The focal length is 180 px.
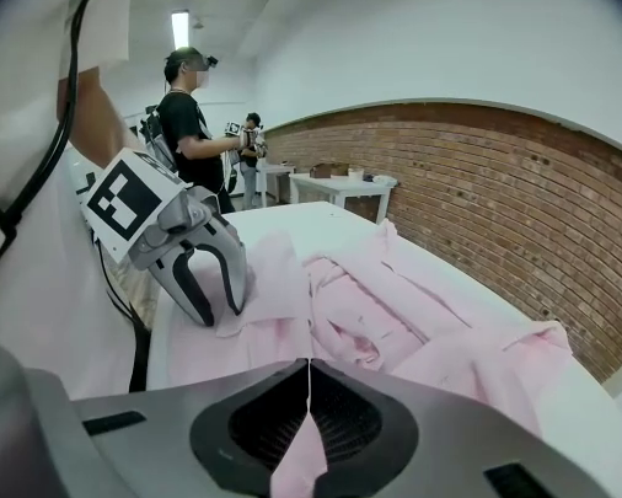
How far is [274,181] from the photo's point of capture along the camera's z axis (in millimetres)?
3737

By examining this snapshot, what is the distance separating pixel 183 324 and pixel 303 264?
223mm

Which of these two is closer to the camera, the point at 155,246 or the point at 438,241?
the point at 155,246

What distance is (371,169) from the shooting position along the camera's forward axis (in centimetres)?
164.8

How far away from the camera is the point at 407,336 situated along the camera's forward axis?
0.711ft

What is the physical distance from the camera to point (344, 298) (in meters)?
0.274

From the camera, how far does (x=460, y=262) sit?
1.112 meters

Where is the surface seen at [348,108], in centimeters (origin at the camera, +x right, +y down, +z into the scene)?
(35.2, -134.0, 156.2)

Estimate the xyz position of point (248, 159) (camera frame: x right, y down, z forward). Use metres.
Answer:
(-0.958, -1.420, 2.725)

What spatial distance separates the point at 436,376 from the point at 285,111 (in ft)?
10.690

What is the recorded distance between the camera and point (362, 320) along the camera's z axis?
235 mm

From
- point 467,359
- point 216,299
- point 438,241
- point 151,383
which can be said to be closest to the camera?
point 151,383

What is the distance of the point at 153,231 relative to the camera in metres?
0.148

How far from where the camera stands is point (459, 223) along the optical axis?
3.559 ft

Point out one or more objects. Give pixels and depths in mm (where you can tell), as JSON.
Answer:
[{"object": "brick wall", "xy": [503, 187]}, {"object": "shirt", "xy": [403, 311], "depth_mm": 248}]

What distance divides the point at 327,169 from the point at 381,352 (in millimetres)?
1575

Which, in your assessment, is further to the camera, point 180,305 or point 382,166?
point 382,166

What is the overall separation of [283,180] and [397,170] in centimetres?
236.8
